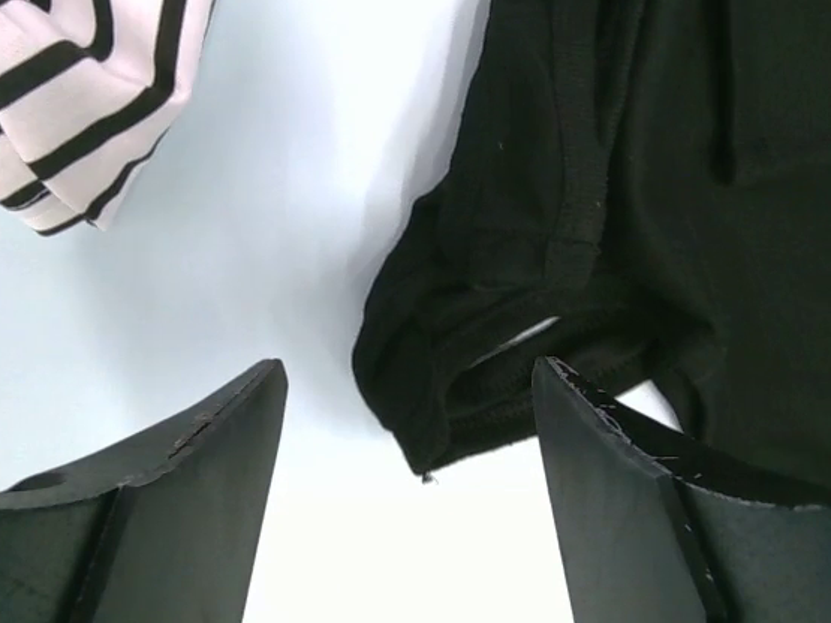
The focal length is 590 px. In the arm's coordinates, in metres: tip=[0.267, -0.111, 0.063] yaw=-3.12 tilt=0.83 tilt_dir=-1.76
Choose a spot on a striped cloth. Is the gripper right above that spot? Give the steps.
Striped cloth: pixel (68, 41)
Going straight down, the gripper lands at: (377, 347)
Gap right in the image: about -0.079 m
Gap up in the image: about 0.082 m
Image right, in the arm's axes = (cos(yaw), sin(yaw)) = (cos(-3.12), sin(-3.12)) = (-1.000, -0.022)
Image up, in the arm's axes = (-sin(yaw), cos(yaw)) = (0.022, -1.000)
Move = gap right * image right + gap up * image up = -0.079 * (-1.000, -0.022) + 0.082 * (0.022, -1.000) = (0.081, -0.080) m
Goal = tip + move = (0.267, -0.111) + (0.081, -0.080) = (0.348, -0.191) m
Distance to move = sqrt(0.081^2 + (-0.080)^2) = 0.114 m
Lined up (within 0.02 m)? 0.114 >= 0.02, so no
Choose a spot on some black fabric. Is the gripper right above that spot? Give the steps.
Black fabric: pixel (667, 178)
Going straight down, the gripper lands at: (377, 347)
Gap right in the image: about 0.106 m
Gap up in the image: about 0.058 m
Image right, in the arm's axes = (cos(yaw), sin(yaw)) = (cos(-3.12), sin(-3.12)) = (-1.000, -0.022)
Image up, in the arm's axes = (-sin(yaw), cos(yaw)) = (0.022, -1.000)
Move = gap right * image right + gap up * image up = 0.106 * (-1.000, -0.022) + 0.058 * (0.022, -1.000) = (-0.105, -0.060) m
Goal = tip + move = (0.267, -0.111) + (-0.105, -0.060) = (0.162, -0.171) m
Distance to move = sqrt((-0.105)^2 + (-0.060)^2) = 0.121 m
Lined up (within 0.02 m)? 0.121 >= 0.02, so no
